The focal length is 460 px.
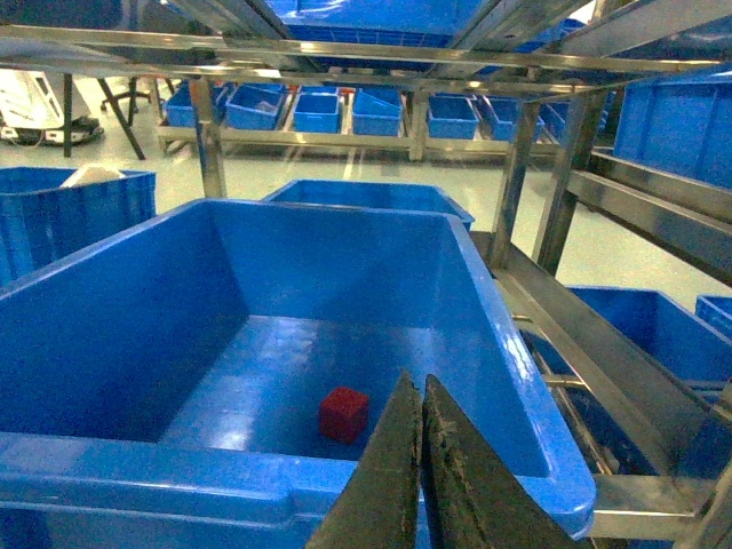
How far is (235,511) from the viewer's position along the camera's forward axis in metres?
0.163

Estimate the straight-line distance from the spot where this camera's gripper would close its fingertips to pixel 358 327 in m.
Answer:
0.554

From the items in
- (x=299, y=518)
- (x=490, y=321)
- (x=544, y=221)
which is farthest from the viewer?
(x=544, y=221)

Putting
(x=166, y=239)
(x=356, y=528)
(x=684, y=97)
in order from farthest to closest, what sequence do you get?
1. (x=684, y=97)
2. (x=166, y=239)
3. (x=356, y=528)

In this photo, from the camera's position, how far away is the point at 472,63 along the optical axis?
18.03 inches

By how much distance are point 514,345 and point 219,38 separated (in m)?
0.380

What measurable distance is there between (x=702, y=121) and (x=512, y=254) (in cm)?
41.0

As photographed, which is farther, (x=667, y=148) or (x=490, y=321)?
(x=667, y=148)

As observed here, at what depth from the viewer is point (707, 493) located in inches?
15.31

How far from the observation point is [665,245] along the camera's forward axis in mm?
669

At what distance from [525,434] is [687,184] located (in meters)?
0.612

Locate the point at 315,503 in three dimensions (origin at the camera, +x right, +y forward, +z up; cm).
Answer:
(-2.3, 16.7, -8.1)

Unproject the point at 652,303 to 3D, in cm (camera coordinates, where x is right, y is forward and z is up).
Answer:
(76.6, 127.4, -5.3)

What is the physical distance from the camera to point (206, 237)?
2.007 ft

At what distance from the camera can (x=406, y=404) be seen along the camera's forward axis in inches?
3.36

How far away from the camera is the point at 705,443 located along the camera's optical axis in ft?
1.277

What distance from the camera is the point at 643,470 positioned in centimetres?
49.0

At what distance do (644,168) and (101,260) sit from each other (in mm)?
800

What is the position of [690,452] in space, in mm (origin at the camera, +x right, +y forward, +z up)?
(276, 404, -149)

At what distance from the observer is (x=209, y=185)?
0.989 m

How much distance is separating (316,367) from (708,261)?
1.608 feet

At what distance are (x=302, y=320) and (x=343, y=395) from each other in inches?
9.50

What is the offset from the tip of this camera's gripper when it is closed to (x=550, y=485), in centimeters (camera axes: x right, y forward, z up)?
(5.8, 7.5, -5.5)

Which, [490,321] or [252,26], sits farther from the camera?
[252,26]

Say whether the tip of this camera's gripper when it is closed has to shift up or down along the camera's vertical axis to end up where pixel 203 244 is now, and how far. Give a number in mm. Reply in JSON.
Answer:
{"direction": "up", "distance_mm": 77}

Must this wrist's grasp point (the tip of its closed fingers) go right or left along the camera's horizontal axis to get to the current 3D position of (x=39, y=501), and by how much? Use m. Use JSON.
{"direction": "left", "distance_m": 0.134}

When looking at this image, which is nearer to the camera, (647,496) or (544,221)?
(647,496)
